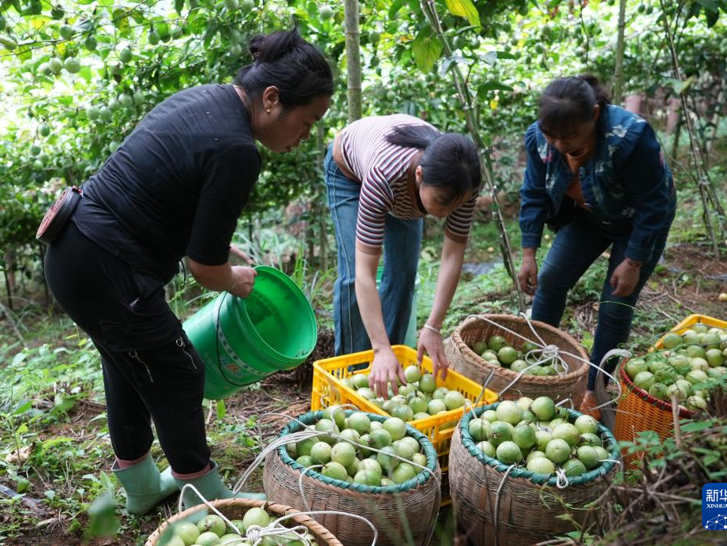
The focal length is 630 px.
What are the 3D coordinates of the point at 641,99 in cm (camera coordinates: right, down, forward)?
(365, -228, 824)

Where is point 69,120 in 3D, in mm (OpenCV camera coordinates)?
(-2071, -1074, 4409)

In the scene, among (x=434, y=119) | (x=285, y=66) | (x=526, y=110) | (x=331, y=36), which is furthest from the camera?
(x=526, y=110)

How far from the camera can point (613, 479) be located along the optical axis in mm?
1578

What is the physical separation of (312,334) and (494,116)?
4.20 m

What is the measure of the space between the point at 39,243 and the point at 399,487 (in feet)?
17.3

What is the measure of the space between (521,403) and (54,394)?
223 cm

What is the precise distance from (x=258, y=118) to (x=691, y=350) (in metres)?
1.96

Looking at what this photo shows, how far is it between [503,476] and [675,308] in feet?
9.01

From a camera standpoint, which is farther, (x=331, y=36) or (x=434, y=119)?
(x=434, y=119)

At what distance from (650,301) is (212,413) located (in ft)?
9.43

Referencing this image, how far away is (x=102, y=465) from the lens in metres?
2.49

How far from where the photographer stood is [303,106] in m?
1.71

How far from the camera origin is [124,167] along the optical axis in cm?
169

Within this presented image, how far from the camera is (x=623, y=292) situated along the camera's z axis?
2602 millimetres

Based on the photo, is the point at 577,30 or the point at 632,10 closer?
the point at 577,30

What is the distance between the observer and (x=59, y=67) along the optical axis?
10.6 ft

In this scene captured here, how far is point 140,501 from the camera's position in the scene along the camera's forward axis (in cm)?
214

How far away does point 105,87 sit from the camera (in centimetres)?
386

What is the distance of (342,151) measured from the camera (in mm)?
2603

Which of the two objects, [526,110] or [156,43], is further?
[526,110]

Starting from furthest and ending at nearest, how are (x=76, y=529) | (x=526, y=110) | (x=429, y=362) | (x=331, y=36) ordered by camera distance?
1. (x=526, y=110)
2. (x=331, y=36)
3. (x=429, y=362)
4. (x=76, y=529)

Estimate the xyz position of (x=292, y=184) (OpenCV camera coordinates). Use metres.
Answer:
(-0.61, -0.76, 5.37)
